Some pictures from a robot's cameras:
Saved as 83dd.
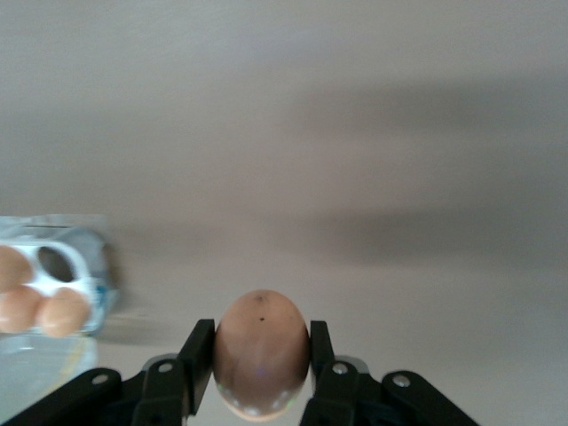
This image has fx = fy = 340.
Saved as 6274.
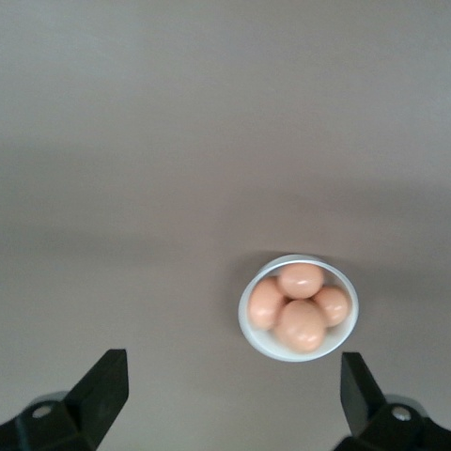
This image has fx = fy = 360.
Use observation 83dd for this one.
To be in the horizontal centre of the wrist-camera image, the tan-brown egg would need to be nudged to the right.
